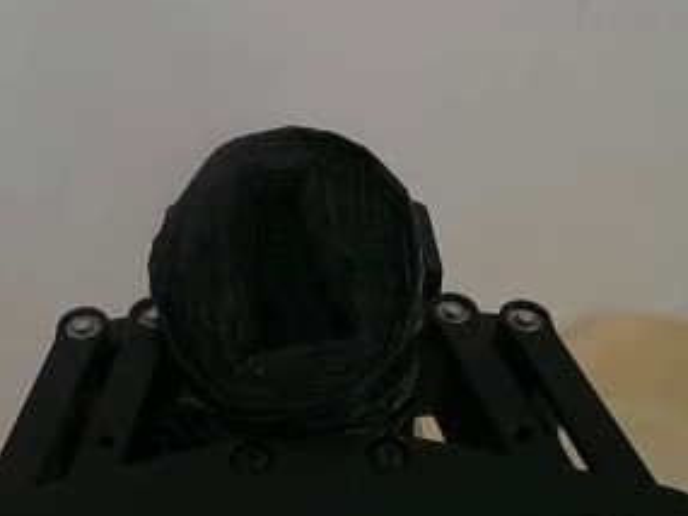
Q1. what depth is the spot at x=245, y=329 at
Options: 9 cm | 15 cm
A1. 15 cm

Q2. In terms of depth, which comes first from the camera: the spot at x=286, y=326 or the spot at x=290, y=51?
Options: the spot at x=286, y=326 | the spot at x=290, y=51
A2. the spot at x=286, y=326

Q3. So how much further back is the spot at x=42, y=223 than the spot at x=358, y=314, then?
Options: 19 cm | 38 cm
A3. 19 cm

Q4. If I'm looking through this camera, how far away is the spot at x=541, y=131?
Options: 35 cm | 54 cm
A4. 54 cm

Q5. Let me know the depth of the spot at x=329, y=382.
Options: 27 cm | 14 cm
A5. 14 cm

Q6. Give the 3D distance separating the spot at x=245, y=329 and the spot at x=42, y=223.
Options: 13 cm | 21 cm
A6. 21 cm

